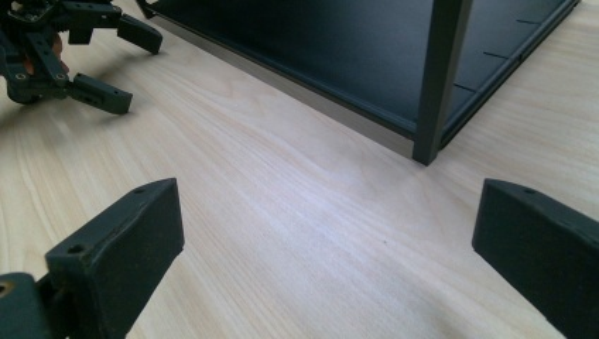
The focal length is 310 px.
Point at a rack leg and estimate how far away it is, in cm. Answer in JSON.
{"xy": [437, 78], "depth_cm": 12.0}
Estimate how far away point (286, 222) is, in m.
0.15
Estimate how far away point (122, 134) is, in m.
0.22
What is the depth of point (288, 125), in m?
0.19
